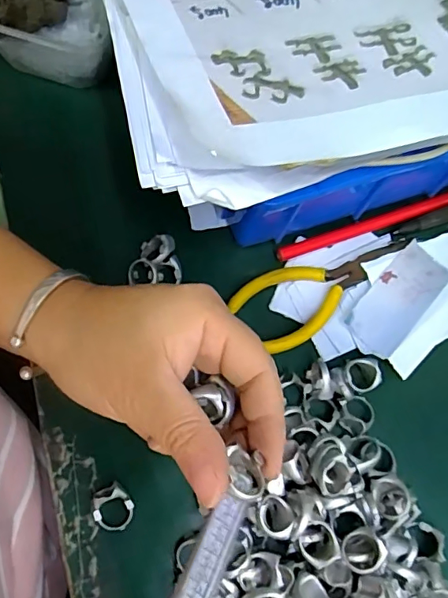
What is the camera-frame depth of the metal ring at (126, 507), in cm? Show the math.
Edge pixels: (114, 481), (114, 532)
Actual size parallel to the image plane ~ 2.7 cm
Size in pixels = 532 - 481 = 51 px
Focal length ~ 500 px
Distance = focal length * actual size / size in pixels = 500 * 2.7 / 51 = 26.5 cm
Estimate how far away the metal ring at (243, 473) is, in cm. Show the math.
Edge pixels: (239, 445), (244, 501)
Actual size parallel to the image plane ~ 2.2 cm
Size in pixels = sqrt((244 - 239)**2 + (501 - 445)**2) = 56 px
Distance = focal length * actual size / size in pixels = 500 * 2.2 / 56 = 19.6 cm
